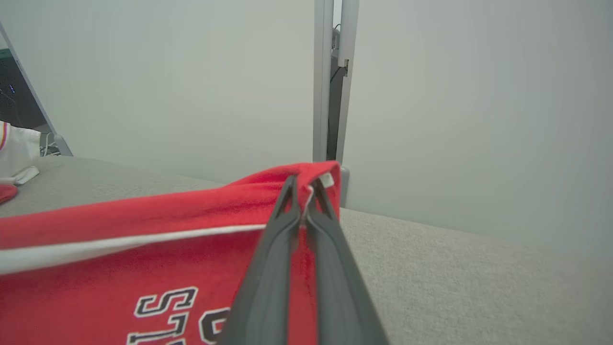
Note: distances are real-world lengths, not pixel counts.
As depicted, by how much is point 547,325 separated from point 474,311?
0.185ft

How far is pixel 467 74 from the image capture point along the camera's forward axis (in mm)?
430

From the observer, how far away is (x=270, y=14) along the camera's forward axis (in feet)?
1.508

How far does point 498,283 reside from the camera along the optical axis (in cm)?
20.6

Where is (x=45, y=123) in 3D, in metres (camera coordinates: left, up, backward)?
(0.931, 0.236, -0.784)

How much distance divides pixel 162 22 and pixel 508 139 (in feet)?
2.619

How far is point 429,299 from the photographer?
0.193m

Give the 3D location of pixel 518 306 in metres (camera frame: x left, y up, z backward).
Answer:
(-0.177, -0.098, -0.185)

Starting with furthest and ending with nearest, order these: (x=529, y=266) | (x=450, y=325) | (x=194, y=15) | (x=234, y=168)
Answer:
(x=234, y=168) > (x=194, y=15) > (x=529, y=266) > (x=450, y=325)

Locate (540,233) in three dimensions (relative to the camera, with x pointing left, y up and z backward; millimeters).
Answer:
(-571, -108, -543)

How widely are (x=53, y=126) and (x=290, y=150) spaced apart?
905 mm

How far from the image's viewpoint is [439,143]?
20.05 inches

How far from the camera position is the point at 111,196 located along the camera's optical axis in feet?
1.083

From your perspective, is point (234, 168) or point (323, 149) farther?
point (234, 168)

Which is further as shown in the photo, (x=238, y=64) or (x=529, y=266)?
(x=238, y=64)

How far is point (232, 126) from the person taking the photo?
2.023 ft

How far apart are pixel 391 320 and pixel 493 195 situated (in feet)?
1.709

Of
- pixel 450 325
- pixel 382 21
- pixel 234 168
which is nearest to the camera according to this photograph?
pixel 450 325

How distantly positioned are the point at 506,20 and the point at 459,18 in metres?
0.074

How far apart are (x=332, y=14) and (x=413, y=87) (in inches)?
8.50

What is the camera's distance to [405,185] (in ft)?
1.915

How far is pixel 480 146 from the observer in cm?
48.8

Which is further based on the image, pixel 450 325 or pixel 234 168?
pixel 234 168
